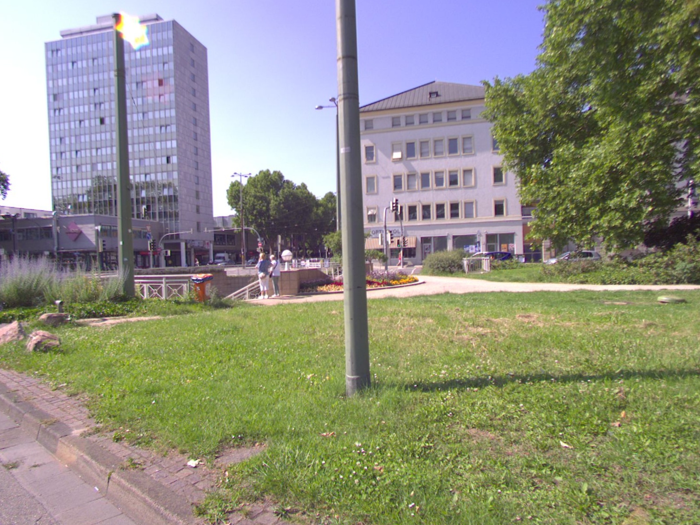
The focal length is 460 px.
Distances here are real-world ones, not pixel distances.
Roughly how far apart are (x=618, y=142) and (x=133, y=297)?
1921 centimetres

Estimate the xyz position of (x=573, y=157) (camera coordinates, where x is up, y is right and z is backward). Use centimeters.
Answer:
(509, 1110, -2377)

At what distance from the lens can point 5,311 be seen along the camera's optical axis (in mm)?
11260

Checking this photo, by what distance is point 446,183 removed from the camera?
180 feet

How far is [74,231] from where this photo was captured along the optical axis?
221ft

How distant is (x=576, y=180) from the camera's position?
2278cm

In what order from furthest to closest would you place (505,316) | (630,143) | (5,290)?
(630,143) > (5,290) > (505,316)

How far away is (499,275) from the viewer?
2662 cm

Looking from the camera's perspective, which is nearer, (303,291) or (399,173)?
(303,291)

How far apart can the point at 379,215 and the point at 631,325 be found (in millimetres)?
51049

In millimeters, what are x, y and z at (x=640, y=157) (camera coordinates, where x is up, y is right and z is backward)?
(4146, 11798, -19586)

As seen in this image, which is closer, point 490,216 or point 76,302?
point 76,302

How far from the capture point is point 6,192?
69.9 metres

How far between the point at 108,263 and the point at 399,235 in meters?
46.8

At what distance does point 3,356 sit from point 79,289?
19.9ft

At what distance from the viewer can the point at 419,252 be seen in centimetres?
5562

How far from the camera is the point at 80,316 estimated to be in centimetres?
1110

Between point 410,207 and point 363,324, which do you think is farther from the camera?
point 410,207

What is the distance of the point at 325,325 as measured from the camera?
6.76 metres

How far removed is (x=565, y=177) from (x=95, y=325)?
2204 centimetres

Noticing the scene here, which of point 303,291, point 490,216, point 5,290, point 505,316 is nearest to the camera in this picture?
point 505,316

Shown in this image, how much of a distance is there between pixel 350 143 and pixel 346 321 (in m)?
3.65

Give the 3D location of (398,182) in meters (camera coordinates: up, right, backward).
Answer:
(9.38, 5.84, -56.34)
